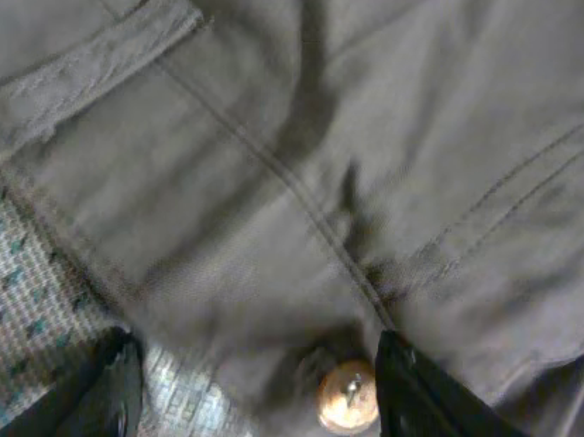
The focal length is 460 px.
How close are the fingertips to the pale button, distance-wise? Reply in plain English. About 2.4 cm.
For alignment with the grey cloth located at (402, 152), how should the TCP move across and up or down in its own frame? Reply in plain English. Move 3.8 cm right and 3.0 cm up.
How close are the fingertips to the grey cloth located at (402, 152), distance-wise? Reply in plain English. About 6.3 cm.
